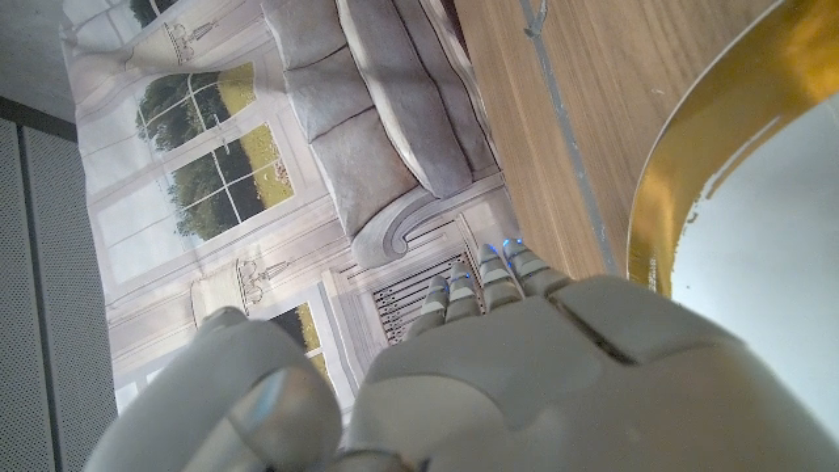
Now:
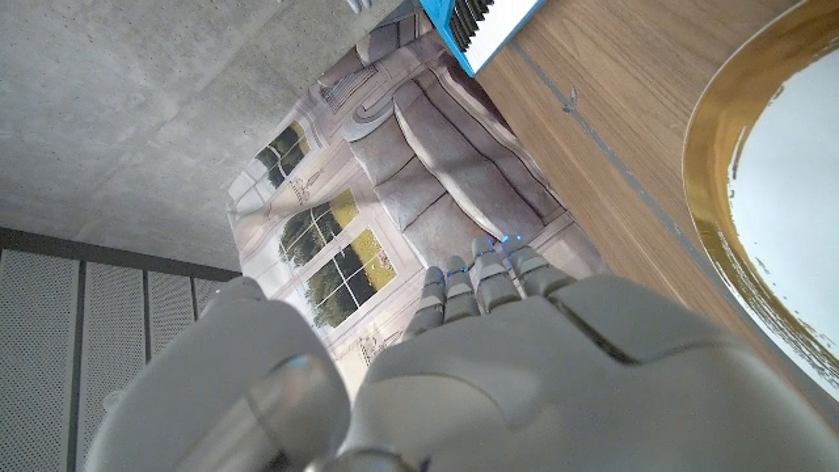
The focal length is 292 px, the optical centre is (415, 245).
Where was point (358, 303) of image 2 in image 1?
[240, 218]
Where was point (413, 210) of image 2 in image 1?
[328, 117]
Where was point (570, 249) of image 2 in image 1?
[492, 215]
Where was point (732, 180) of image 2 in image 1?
[702, 198]
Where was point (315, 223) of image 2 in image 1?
[192, 96]
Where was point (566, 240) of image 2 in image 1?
[491, 204]
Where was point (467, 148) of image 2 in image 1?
[411, 57]
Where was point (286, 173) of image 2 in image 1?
[159, 9]
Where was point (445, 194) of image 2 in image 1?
[371, 109]
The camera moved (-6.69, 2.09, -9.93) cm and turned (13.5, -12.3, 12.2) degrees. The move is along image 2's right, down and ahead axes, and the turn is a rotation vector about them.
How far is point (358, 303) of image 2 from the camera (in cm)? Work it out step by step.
Match in image 1: (240, 218)
Lens distortion: small
With the camera's turn undone = (240, 218) rotated by (-13.5, 12.3, -12.2) degrees = (319, 315)
Parallax in x = 319 - 358 = -39 px
Pixels from centre = 319 - 415 = -96 px
Depth = (focal length · move right - pixels from centre · move ahead) / parallax = (292 · (-6.69) - (-96) · (-9.93)) / (-39) = (-1953.48 - 953.28) / (-39) = -2906.76 / (-39) = 74.5 cm
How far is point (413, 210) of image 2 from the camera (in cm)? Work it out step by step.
Match in image 1: (328, 117)
Lens distortion: small, but non-square pixels can throw off triangulation
Depth by eye ≈ 72.9 cm
